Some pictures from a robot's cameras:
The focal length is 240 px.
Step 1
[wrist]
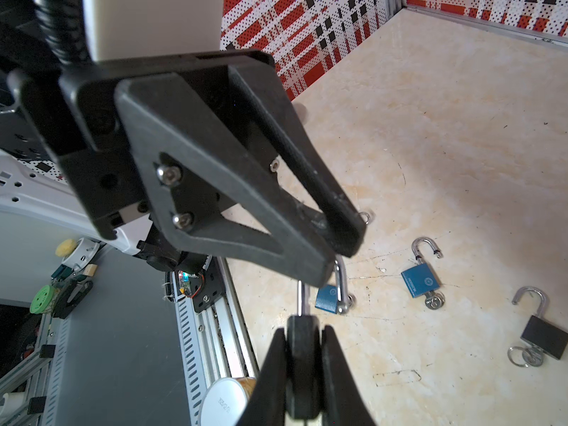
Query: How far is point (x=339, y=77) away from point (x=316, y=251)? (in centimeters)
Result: 65.6
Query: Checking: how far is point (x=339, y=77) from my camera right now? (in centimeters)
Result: 61.1
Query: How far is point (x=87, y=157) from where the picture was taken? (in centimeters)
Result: 8.5
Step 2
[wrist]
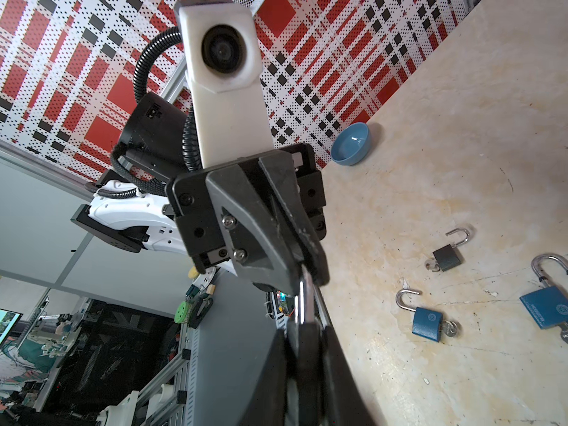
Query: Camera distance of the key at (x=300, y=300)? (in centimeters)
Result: 8.8
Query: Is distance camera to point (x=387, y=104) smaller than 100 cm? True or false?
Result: True
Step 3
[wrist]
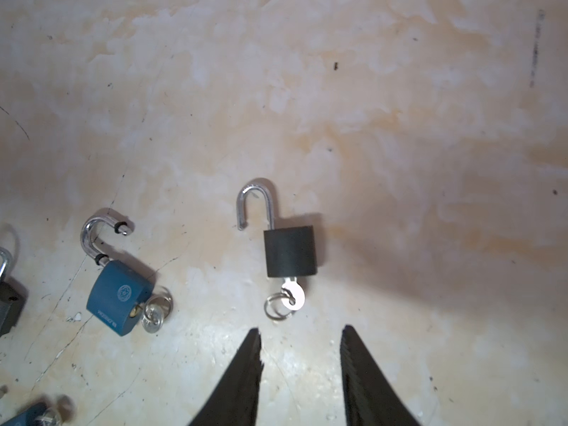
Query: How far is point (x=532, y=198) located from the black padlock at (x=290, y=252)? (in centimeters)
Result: 13.9
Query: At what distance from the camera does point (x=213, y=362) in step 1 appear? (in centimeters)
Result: 42.7
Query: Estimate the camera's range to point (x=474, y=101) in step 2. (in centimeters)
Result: 44.1
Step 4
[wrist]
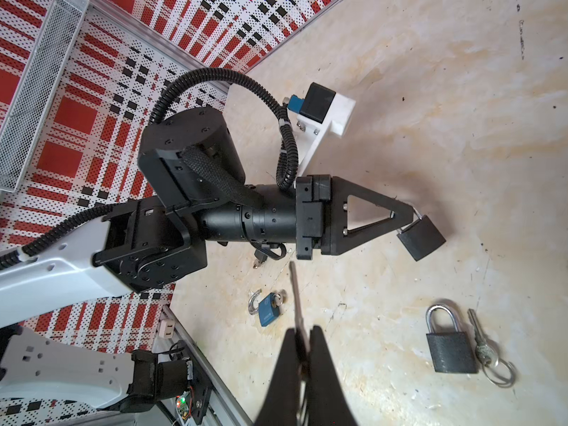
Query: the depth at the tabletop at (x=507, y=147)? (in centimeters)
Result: 19.9
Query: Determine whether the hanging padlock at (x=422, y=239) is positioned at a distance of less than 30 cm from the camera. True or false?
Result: True
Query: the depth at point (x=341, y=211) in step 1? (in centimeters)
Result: 7.8
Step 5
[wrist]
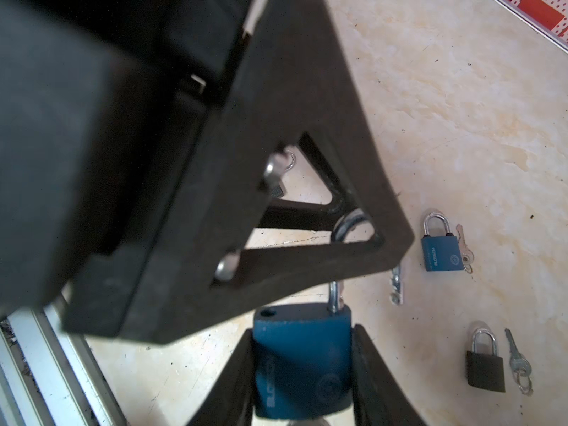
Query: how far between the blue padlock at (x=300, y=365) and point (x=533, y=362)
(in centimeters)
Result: 30.0
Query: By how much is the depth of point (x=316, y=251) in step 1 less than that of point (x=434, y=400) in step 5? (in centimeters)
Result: 15.5
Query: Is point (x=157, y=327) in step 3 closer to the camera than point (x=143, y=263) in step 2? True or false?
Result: True
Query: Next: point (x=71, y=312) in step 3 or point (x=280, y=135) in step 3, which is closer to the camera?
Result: point (x=280, y=135) in step 3
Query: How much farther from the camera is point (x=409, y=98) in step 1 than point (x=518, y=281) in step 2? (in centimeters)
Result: 18.9
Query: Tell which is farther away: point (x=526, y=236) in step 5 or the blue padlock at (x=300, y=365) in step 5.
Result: point (x=526, y=236) in step 5
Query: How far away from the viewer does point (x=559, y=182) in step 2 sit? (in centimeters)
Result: 29.7
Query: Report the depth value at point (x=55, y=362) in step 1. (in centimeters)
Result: 62.2
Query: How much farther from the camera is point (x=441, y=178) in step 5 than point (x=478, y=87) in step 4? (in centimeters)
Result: 5.4
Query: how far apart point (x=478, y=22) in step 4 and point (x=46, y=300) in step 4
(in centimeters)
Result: 49.6
